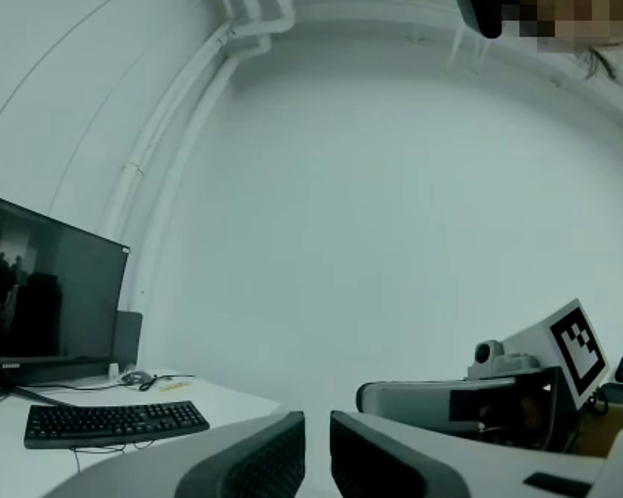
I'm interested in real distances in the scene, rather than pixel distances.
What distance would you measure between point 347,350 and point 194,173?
1.23 metres

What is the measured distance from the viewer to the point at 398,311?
2.643ft

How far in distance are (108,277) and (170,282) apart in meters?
0.53

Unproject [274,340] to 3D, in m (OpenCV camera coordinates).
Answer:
(-0.155, 0.372, 0.855)

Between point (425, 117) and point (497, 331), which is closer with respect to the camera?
point (497, 331)

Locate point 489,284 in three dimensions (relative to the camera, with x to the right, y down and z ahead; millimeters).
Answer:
(725, 112, 768)

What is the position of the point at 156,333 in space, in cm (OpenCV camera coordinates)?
(-77.5, 38.2, 92.0)

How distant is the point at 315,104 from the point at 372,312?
1.23m

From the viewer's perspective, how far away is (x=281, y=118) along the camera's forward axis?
4.272 feet

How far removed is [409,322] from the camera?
78.3 centimetres

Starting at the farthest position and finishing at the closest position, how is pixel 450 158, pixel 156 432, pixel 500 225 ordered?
pixel 450 158, pixel 500 225, pixel 156 432

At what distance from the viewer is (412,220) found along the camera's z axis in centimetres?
92.1

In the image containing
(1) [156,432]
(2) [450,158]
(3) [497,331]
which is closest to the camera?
(1) [156,432]

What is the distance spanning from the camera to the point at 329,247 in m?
0.95

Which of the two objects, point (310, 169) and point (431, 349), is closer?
point (431, 349)

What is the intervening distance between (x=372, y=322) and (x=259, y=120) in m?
1.33

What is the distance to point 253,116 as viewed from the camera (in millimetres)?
1382

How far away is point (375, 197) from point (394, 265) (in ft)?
1.05

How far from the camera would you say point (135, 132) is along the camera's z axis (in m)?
0.80

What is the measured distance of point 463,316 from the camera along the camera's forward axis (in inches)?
29.38

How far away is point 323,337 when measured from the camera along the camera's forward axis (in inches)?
32.43

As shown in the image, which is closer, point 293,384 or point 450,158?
point 293,384

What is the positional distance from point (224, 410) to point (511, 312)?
1.16 metres
